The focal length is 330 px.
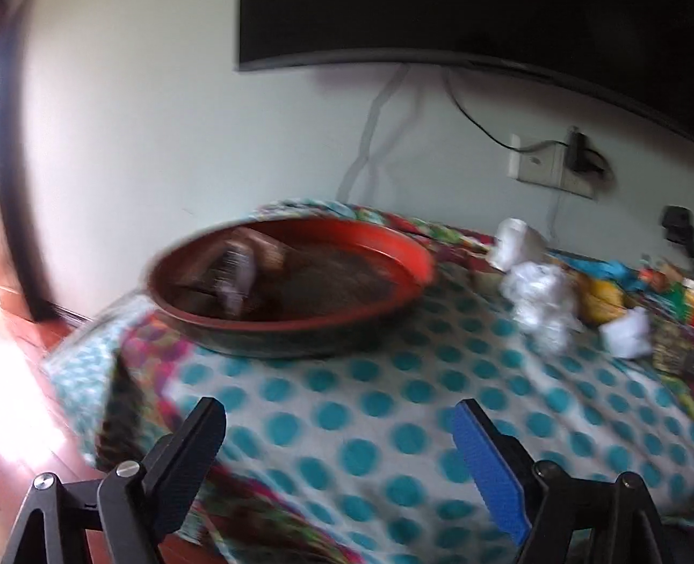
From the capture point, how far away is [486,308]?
12.61 inches

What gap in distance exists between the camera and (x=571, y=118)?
448 millimetres

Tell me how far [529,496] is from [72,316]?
186.7 centimetres

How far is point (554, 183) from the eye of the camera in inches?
19.89

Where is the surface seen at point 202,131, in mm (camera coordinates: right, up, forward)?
(-334, 359, 668)

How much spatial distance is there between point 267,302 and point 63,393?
41.3cm

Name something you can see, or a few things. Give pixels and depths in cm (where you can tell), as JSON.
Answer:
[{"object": "brown snack packet", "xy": [236, 273], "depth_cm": 30.5}, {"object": "dark screen", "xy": [478, 7]}, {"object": "round red tray", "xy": [397, 252], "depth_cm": 43.8}]

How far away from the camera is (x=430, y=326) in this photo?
11.82 inches

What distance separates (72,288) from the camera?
44.79 inches

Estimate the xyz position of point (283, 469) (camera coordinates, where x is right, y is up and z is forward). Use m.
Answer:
(-0.040, -0.119, 0.184)

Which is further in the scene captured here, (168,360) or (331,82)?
(331,82)

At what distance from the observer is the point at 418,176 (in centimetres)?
58.9

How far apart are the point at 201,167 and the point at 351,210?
15.94 inches

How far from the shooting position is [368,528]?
0.555 feet

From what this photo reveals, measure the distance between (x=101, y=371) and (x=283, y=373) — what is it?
0.397 metres

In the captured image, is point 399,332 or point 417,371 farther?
point 399,332

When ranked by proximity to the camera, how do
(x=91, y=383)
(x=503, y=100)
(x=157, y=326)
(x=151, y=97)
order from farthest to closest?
(x=151, y=97)
(x=503, y=100)
(x=91, y=383)
(x=157, y=326)

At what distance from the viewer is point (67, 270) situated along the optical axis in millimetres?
1096
